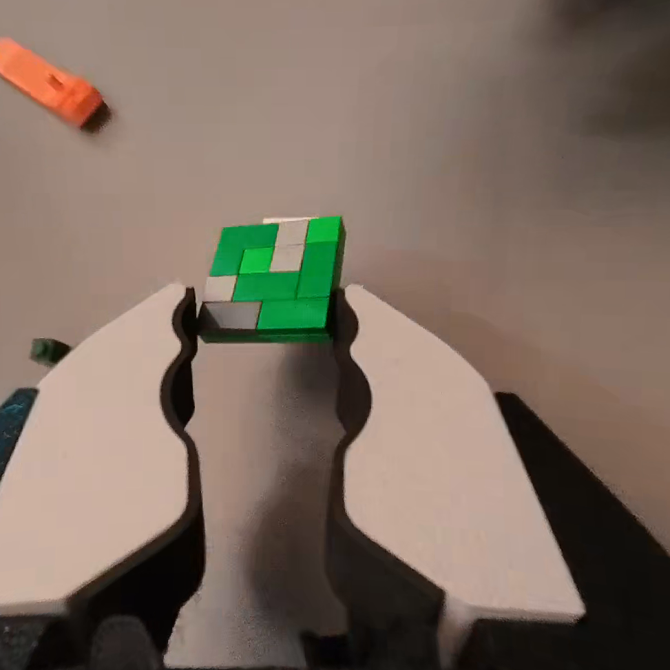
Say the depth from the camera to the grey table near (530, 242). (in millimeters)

171 millimeters from the camera.

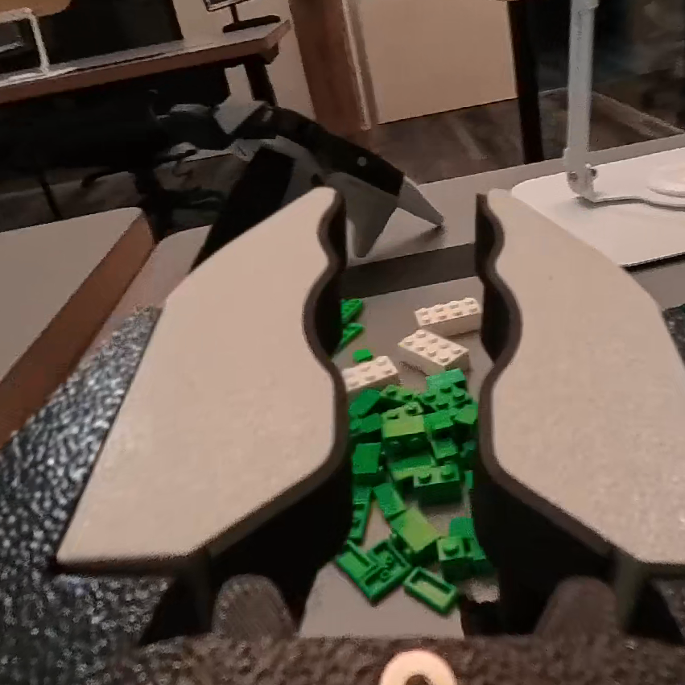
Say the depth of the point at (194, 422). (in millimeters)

81 millimeters from the camera.

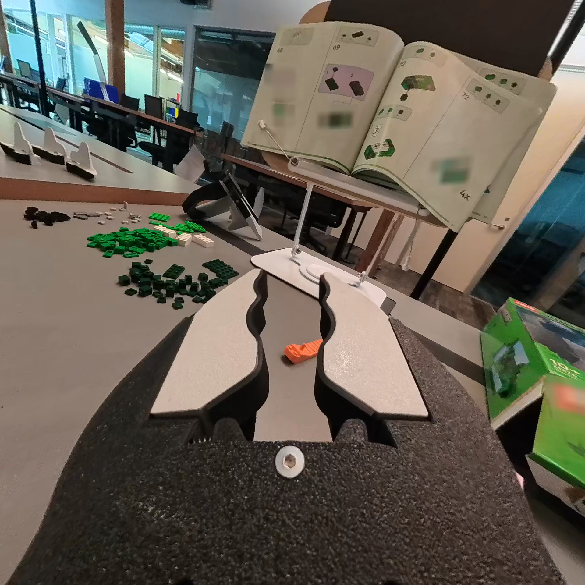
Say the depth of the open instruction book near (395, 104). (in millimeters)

305 millimeters from the camera.

